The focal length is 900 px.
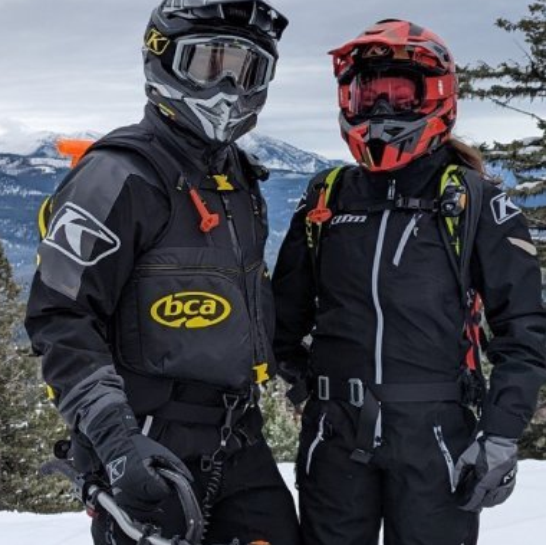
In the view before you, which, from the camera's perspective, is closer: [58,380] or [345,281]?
[58,380]

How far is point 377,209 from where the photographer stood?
2.96 meters

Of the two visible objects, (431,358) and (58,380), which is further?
(431,358)

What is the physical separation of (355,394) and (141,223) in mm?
888

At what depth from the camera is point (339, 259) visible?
2970 millimetres

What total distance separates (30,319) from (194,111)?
0.78 m

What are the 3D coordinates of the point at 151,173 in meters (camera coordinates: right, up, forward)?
(-0.35, 0.28, 2.60)

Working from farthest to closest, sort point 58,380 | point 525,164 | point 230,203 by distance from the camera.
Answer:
point 525,164 → point 230,203 → point 58,380

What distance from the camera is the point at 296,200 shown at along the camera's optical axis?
333cm

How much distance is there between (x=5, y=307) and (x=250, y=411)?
20.1 m

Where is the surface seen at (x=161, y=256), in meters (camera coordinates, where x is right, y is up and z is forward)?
(-0.32, 0.04, 2.56)

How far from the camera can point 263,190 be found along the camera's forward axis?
3053 mm

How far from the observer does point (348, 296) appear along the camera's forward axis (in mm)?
2938

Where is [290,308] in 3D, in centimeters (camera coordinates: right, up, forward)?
(6, -13, 317)

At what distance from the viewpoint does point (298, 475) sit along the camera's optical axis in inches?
119

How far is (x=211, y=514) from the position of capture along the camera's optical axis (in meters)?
2.77

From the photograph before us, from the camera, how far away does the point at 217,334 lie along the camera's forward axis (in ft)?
8.47

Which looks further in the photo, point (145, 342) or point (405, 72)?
point (405, 72)

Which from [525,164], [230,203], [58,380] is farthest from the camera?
[525,164]

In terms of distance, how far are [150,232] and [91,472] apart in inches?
27.1

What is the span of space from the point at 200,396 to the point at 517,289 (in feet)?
3.52

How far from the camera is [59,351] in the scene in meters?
2.34

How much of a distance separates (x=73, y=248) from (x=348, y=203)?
998mm
